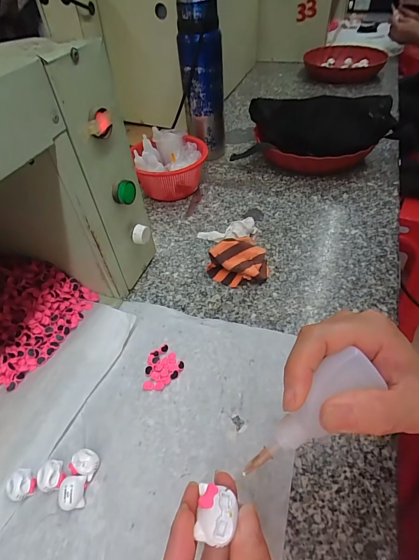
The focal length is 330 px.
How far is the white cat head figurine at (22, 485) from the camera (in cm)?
30.5
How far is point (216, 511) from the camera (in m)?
0.166
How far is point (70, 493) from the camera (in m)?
0.288
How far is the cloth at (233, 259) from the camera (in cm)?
46.9
